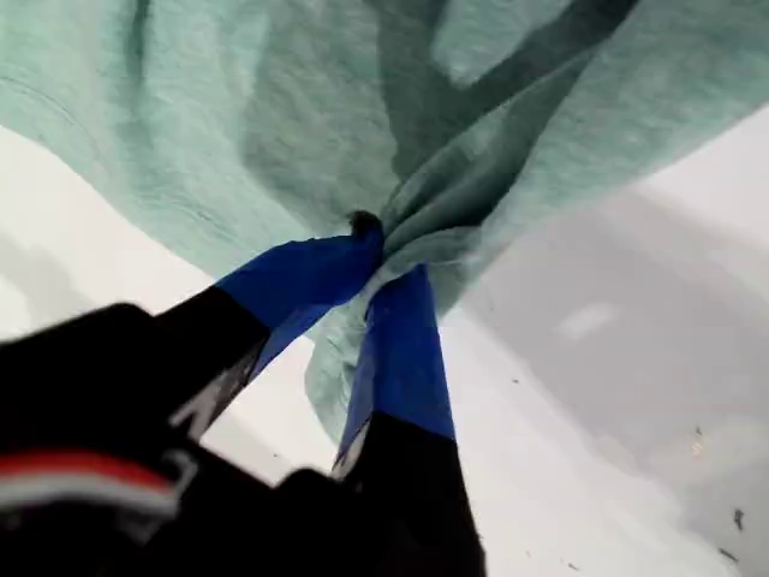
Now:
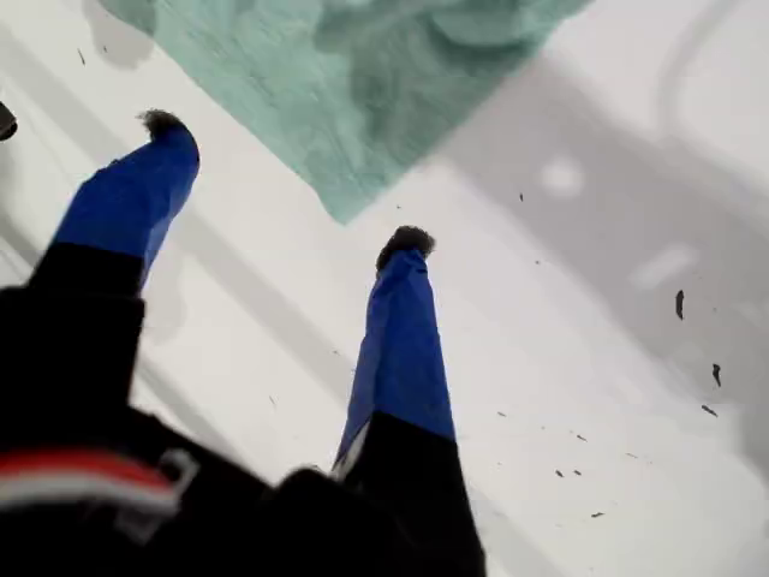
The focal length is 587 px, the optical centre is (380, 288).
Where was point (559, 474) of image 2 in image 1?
out of view
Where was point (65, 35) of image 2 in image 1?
out of view
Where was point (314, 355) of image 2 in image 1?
[253, 450]
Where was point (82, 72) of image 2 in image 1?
out of view
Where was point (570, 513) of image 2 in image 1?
out of view
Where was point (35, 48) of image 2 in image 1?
out of view
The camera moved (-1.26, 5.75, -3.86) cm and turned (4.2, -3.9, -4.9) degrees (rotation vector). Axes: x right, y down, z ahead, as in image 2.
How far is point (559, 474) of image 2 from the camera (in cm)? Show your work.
Same point in image 1: out of view, so can't triangulate
Depth ≈ 26.6 cm
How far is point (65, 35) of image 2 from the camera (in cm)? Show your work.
Same point in image 1: out of view, so can't triangulate
Depth ≈ 29.6 cm
